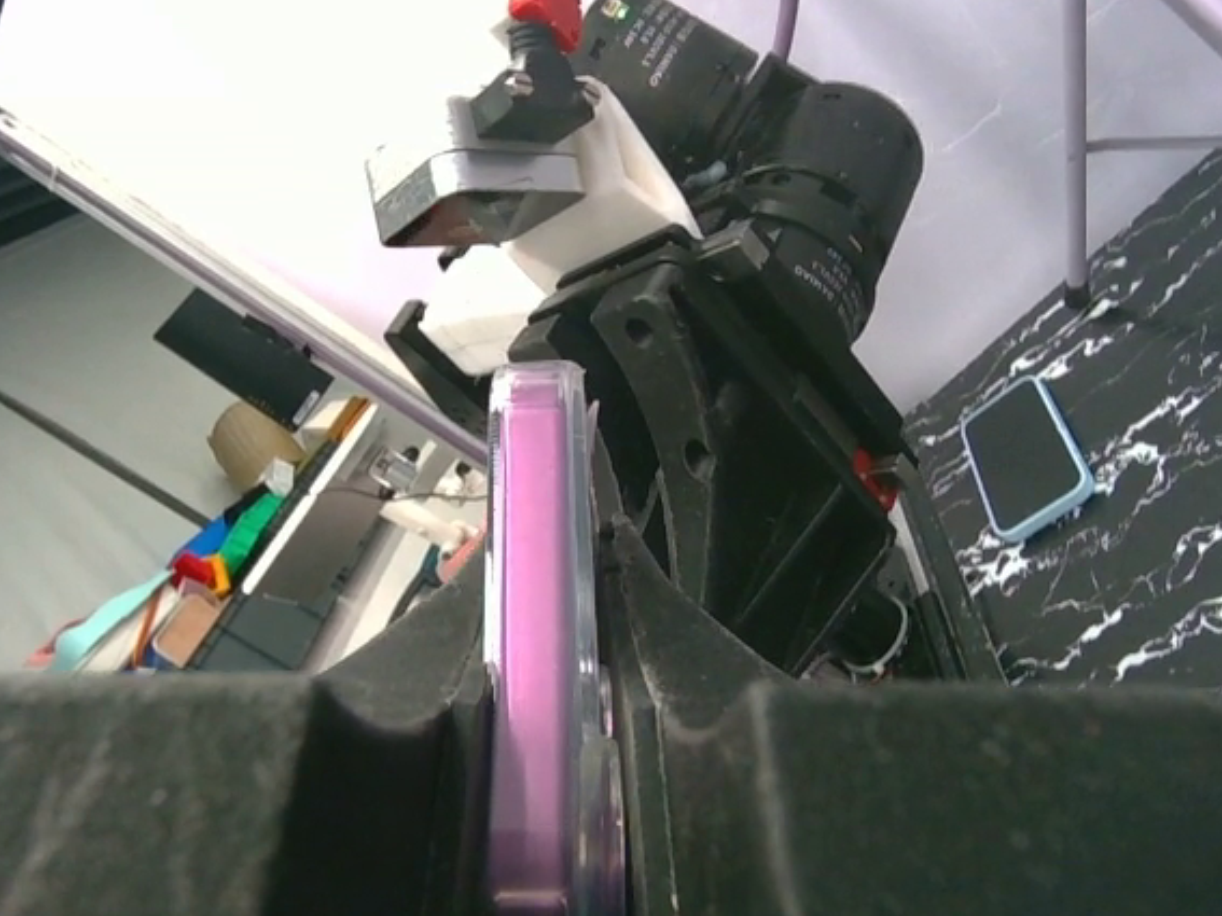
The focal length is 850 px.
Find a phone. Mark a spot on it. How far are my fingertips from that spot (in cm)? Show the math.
Where the fingertips would meet: at (561, 532), depth ≈ 14.9 cm
Phone: at (1031, 470), depth ≈ 62.7 cm
Forward = object depth − fingertip depth = 62.7 − 14.9 = 47.8 cm
Right of the fingertips ≈ 34.6 cm
Down from the fingertips ≈ 1.8 cm
Total distance = √(forward² + right² + down²) = √(47.8² + 34.6² + 1.8²) = 59.0 cm
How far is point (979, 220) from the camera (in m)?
0.778
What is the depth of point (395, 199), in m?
0.202
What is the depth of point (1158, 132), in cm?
71.8
